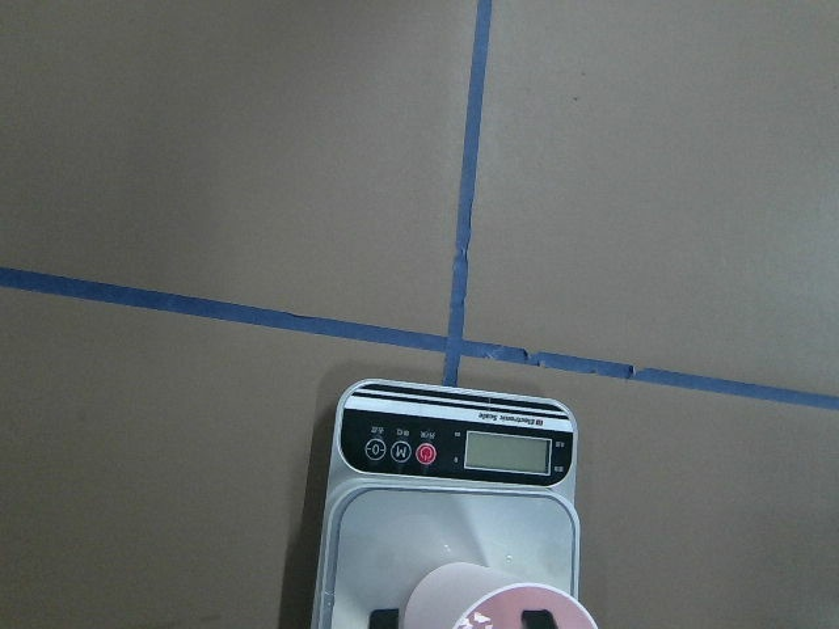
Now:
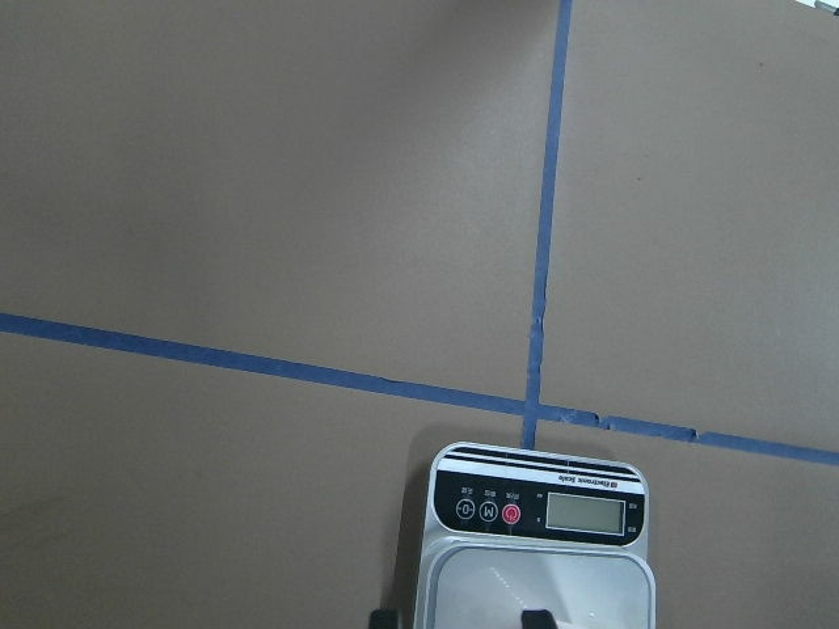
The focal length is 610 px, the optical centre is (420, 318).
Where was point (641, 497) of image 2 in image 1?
[569, 435]
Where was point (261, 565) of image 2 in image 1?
[153, 512]
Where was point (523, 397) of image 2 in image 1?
[446, 333]
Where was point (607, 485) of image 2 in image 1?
[532, 423]
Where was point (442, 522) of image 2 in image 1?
[349, 463]
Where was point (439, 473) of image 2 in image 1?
[347, 412]
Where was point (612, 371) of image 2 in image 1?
[543, 305]
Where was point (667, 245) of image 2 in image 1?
[606, 170]
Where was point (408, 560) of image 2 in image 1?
[316, 504]
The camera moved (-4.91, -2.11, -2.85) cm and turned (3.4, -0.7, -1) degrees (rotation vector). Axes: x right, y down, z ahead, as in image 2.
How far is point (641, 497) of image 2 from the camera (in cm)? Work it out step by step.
Match in image 1: (569, 435)
Lens distortion: small
With the camera's turn undone = (569, 435) rotated by (-3.4, 0.7, 1) degrees = (577, 476)
Parallax in x = 577 - 641 = -64 px
Pixels from centre = 577 - 420 = 157 px
Depth = (focal length * move right - pixels from centre * move ahead) / parallax = (610 * (-4.91) - 157 * (-2.85)) / (-64) = (-2995.1 - (-447.45)) / (-64) = -2547.65 / (-64) = 39.8 cm
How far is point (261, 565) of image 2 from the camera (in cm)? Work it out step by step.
Match in image 1: (153, 512)
Lens distortion: small
With the camera's turn undone = (153, 512) rotated by (-3.4, 0.7, 1) degrees = (153, 547)
Parallax in x = 153 - 261 = -108 px
Pixels from centre = 153 - 420 = -267 px
Depth = (focal length * move right - pixels from centre * move ahead) / parallax = (610 * (-4.91) - (-267) * (-2.85)) / (-108) = (-2995.1 - 760.95) / (-108) = -3756.05 / (-108) = 34.8 cm
